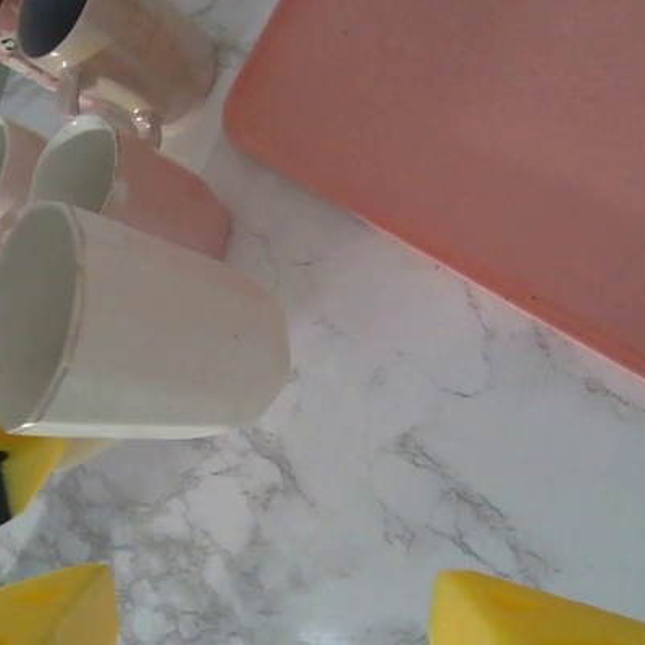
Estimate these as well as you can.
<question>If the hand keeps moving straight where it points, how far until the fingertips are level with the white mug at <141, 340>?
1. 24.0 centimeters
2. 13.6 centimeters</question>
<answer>2.</answer>
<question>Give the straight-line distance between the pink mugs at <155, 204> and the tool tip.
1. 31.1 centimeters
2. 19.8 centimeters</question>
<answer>1.</answer>
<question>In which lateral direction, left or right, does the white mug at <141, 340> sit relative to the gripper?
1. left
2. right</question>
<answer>1.</answer>
